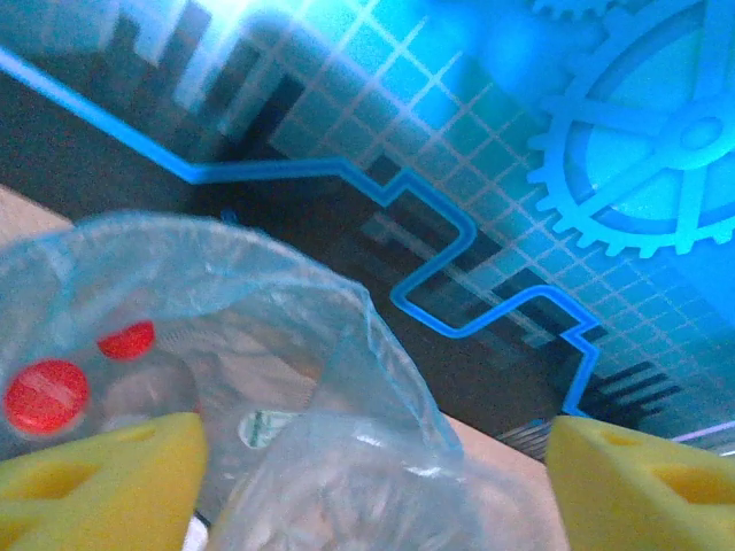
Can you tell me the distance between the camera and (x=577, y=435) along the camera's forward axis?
81 millimetres

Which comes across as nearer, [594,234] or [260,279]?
[260,279]

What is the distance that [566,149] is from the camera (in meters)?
0.402

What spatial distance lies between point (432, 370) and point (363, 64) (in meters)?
0.438

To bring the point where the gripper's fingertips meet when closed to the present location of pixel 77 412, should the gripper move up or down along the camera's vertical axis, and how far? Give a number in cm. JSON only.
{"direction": "down", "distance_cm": 2.8}

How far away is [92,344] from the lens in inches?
8.80

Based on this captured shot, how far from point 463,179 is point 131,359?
1.050 feet

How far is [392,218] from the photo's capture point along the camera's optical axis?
0.468 metres

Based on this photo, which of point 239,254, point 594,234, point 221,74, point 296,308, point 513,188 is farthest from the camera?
point 594,234

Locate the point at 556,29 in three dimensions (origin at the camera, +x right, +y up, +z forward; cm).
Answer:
(14.2, 18.5, 33.3)

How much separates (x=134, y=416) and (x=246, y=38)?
289 millimetres

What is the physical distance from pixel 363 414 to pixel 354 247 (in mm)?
240

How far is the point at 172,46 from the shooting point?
35.8cm

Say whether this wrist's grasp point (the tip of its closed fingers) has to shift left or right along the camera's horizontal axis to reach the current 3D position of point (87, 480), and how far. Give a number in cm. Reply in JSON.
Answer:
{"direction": "left", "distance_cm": 4.4}

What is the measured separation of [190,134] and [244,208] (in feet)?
0.294

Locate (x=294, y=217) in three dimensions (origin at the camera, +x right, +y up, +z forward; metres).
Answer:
(-0.077, 0.061, 0.474)

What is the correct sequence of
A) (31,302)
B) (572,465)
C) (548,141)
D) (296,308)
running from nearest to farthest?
(572,465) → (31,302) → (296,308) → (548,141)

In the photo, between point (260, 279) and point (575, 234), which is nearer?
point (260, 279)

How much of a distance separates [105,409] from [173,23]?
28.9cm

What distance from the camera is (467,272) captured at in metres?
0.516

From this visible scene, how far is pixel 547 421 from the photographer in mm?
740

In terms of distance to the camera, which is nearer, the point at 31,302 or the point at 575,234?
the point at 31,302

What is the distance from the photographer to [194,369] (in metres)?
0.308

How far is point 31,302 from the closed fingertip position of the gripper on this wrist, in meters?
0.164

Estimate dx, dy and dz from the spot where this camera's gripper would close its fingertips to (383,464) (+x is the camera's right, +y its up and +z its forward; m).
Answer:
(0.008, -0.080, 0.175)

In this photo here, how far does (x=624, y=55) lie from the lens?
1.126 feet

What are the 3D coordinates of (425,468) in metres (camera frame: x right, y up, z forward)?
(0.034, -0.113, 0.260)
